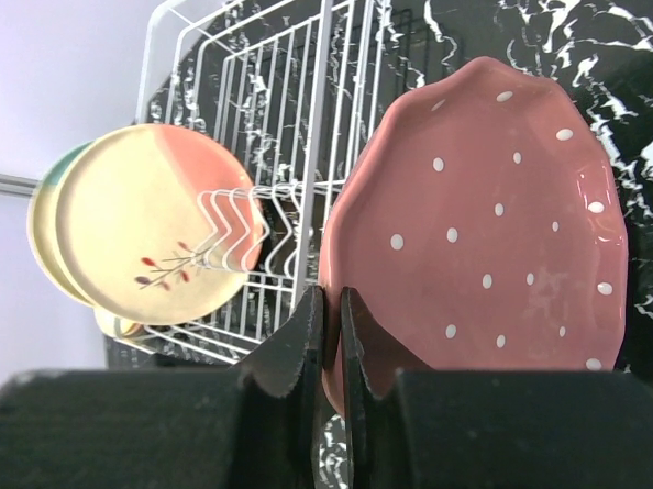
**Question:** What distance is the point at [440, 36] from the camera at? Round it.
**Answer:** ~38 cm

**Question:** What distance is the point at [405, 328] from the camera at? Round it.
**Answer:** ~16 cm

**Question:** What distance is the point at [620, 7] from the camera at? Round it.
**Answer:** ~29 cm

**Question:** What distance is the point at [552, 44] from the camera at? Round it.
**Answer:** ~32 cm

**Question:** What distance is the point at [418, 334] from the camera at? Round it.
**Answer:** ~17 cm

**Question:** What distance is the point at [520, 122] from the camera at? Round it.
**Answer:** ~20 cm

